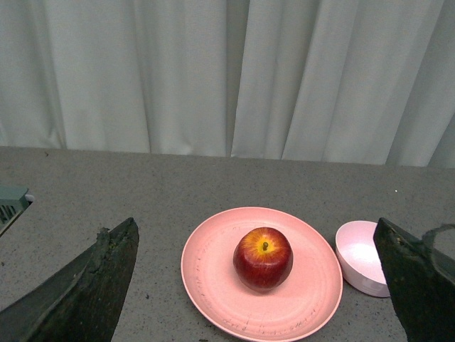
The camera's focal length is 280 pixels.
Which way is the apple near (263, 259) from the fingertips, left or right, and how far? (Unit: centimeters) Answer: right by 3.6 centimeters
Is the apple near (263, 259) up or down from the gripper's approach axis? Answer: down
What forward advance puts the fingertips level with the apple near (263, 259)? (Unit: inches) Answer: approximately 6.9 inches
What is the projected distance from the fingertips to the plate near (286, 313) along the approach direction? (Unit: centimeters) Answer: approximately 15.0 centimeters
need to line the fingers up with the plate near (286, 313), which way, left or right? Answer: right
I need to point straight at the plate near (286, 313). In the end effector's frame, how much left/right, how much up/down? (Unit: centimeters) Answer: right by 6.8 centimeters, down by 27.3 centimeters
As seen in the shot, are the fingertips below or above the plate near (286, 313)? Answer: above
